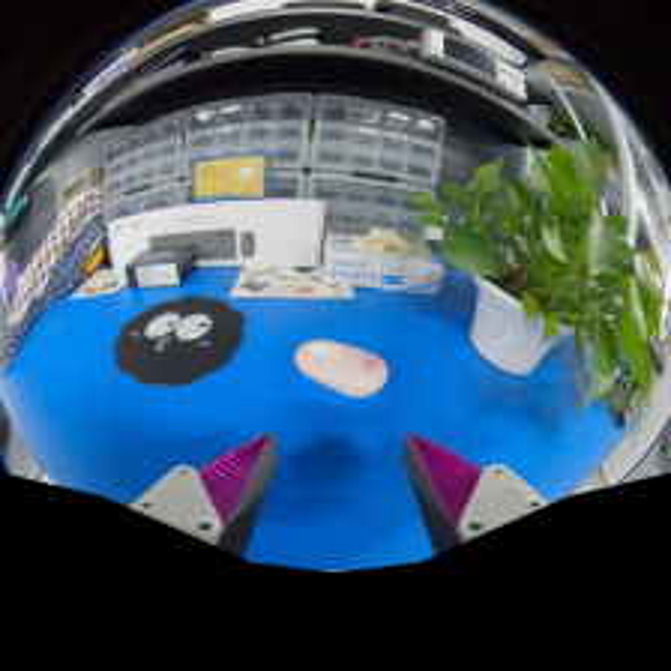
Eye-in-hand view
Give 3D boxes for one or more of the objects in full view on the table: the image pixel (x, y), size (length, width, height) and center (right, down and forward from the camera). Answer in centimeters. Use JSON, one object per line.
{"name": "pink computer mouse", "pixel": [354, 372], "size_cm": [9.6, 4.6, 2.9], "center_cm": [0.5, 3.7, 27.7]}

